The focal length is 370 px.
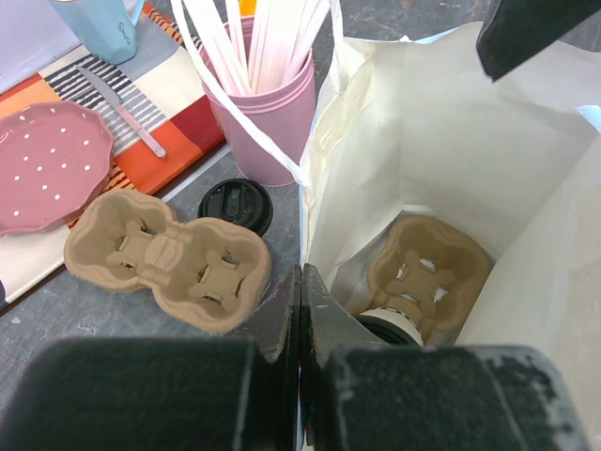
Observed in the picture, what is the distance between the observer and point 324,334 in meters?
0.082

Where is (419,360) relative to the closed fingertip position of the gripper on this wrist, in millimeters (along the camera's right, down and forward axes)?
(12, -6, -116)

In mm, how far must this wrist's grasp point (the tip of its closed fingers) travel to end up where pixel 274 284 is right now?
263

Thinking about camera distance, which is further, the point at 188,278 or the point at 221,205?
the point at 221,205

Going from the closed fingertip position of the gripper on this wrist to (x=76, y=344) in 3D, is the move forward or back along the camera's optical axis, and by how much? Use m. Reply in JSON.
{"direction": "back", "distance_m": 0.114}

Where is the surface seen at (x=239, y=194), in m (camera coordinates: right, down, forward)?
(-0.078, -0.039, 0.434)

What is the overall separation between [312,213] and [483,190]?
19.1 cm

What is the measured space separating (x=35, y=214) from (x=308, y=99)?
1.191ft

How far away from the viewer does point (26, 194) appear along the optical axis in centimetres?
45.8

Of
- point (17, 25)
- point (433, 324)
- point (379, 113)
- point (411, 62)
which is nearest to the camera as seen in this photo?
point (411, 62)

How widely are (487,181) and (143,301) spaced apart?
1.195 feet

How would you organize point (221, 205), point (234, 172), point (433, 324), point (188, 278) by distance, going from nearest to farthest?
point (433, 324), point (188, 278), point (221, 205), point (234, 172)

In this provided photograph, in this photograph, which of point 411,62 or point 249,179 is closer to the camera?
point 411,62

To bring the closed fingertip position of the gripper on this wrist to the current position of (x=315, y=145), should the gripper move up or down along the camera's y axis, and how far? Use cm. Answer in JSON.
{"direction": "up", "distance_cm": 6.0}

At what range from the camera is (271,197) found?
0.449m

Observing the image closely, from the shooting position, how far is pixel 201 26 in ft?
1.081

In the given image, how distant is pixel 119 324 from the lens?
0.398 m

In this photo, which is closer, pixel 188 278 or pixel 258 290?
pixel 258 290

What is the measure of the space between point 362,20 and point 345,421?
63.6cm

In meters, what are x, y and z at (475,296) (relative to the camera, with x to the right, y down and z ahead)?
(0.158, 0.065, 0.342)

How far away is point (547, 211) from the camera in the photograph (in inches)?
9.89

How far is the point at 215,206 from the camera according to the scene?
431 millimetres

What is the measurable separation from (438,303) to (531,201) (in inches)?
5.71

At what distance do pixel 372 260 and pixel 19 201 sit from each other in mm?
439

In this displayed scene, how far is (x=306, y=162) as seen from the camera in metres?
0.171

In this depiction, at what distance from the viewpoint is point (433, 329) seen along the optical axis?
1.110 feet

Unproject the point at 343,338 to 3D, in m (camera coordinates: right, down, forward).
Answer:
(0.008, 0.024, 0.079)
